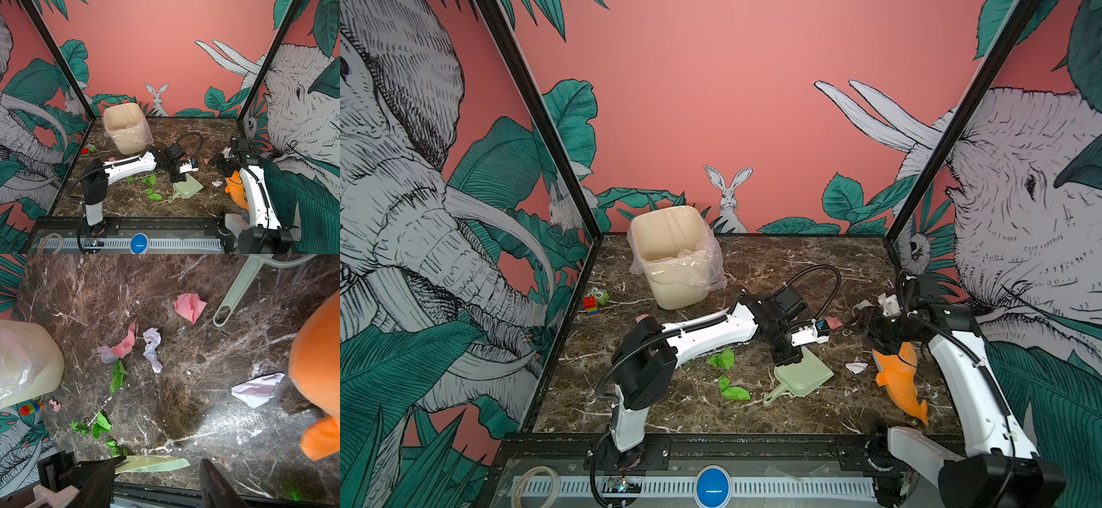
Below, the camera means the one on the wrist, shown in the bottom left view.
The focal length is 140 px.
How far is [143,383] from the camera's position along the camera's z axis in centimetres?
30.8

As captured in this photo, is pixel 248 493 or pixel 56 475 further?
pixel 248 493

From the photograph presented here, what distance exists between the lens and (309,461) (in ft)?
0.693

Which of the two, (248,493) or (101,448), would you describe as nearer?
(248,493)

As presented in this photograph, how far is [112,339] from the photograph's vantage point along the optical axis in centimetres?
32.0

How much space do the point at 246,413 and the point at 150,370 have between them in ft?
0.590

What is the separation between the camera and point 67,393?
466 mm

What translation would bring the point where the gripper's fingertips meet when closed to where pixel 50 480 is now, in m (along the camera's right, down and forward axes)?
(-0.137, 0.061, 0.065)

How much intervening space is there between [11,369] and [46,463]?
255 mm

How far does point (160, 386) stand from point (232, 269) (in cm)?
19.9

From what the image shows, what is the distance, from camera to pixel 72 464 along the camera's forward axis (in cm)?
20.3

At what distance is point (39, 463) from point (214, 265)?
33.0cm

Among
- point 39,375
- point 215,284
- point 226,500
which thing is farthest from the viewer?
point 39,375

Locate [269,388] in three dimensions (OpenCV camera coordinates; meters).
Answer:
(0.129, 0.010, 0.202)

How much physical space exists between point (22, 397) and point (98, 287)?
372 mm

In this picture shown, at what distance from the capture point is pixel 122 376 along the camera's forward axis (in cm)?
31.5

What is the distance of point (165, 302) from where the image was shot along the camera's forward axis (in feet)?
0.813

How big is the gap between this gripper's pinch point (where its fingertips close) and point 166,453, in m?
0.255

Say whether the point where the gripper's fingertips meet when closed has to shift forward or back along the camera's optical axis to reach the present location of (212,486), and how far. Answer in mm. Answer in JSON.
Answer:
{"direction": "back", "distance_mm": 24}

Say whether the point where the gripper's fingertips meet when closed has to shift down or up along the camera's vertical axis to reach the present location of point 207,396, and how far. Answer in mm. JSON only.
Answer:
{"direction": "up", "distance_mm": 28}

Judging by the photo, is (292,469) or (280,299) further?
(292,469)

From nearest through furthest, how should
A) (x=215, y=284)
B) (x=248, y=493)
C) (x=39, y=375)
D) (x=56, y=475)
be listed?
(x=56, y=475) → (x=215, y=284) → (x=248, y=493) → (x=39, y=375)

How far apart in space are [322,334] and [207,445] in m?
0.217

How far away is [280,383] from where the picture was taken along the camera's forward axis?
20.6cm

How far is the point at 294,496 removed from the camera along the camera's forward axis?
227 mm

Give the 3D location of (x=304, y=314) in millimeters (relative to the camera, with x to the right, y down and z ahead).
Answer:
(152, -70, 182)

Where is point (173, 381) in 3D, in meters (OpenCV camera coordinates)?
(0.006, 0.003, 0.275)
